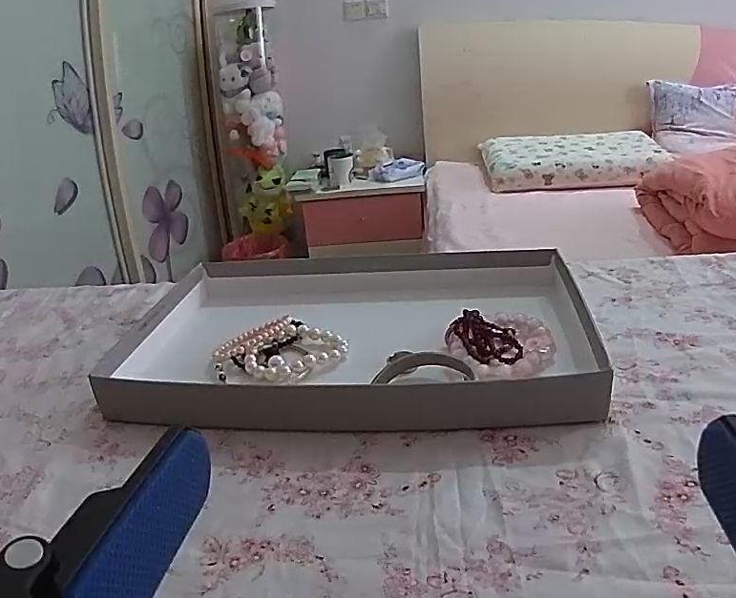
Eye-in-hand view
<question>Need depth of the floral tablecloth @ [457, 591] from the camera. Report lengths in centimetres. Roughly is fine.</question>
<answer>23 centimeters</answer>
<question>What depth does the camera see the shallow grey tray @ [352, 401] at, in centimetres? Roughly is fine.</question>
<answer>33 centimeters</answer>
<question>How far apart, point to point, are the shallow grey tray @ [352, 401] and the floral tablecloth @ [457, 591], in centimetres? Roughly is fine.</question>
<answer>13 centimeters</answer>
<question>Looking at this photo, is pixel [698, 35] farther from the camera than pixel [394, 357]? True or false?</question>
<answer>true</answer>
<question>Need to know how much deeper pixel [197, 166] is than pixel [190, 479]. Report lengths in centimetres. Roughly is fine.</question>
<answer>212 centimeters</answer>
<question>I need to know if pixel [238, 590] is closer than 10 centimeters to the camera. True or false?</question>
<answer>false</answer>
